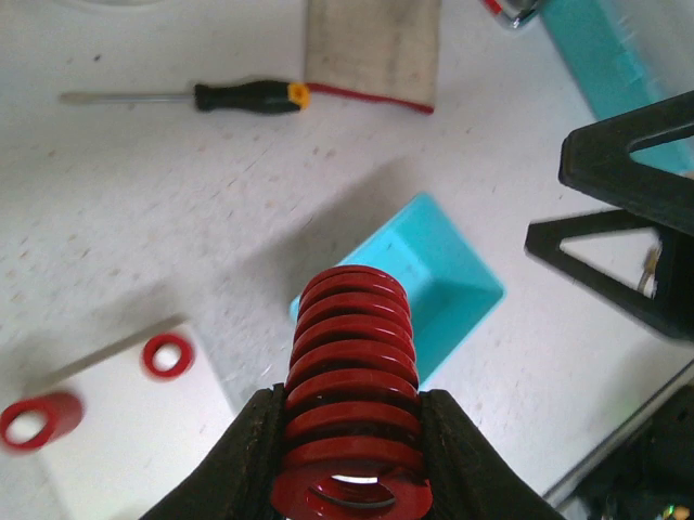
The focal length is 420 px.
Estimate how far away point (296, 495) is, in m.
0.080
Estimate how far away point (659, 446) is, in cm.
40.0
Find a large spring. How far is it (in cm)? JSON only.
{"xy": [348, 368], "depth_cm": 9.1}
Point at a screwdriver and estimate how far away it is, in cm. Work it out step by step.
Position in the image: (217, 99)
Edges: (59, 96), (309, 96)
Apparent size = 309 − 59 = 250 px
Physical size ≈ 20.0 cm
Depth = focal length × physical size / apparent size = 420 × 20.0 / 250 = 33.6 cm
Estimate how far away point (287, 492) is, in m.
0.080
